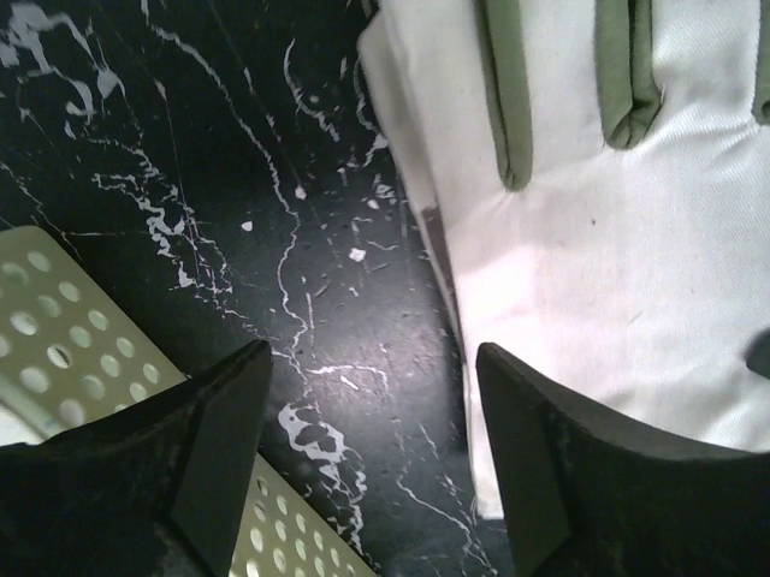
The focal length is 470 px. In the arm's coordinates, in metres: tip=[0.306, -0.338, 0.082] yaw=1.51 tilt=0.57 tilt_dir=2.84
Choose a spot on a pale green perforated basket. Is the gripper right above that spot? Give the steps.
Pale green perforated basket: pixel (76, 360)
Going straight down, the gripper lands at: (352, 286)
Error right in the picture ≈ -0.099 m
Error up in the picture ≈ -0.007 m
Picture right, in the arm's axes = (cos(yaw), sin(yaw)) = (cos(1.51), sin(1.51)) = (0.061, 0.998)
Picture up, in the arm's axes = (-sin(yaw), cos(yaw)) = (-0.998, 0.061)
Move = error right × picture right + error up × picture up = -0.099 × (0.061, 0.998) + (-0.007) × (-0.998, 0.061) = (0.001, -0.099) m
New position = tip + move = (0.306, -0.338) + (0.001, -0.099) = (0.307, -0.437) m
Length of the move = √(0.001² + (-0.099)²) = 0.099 m
Lined up (within 0.02 m)? 0.099 ≥ 0.02, so no
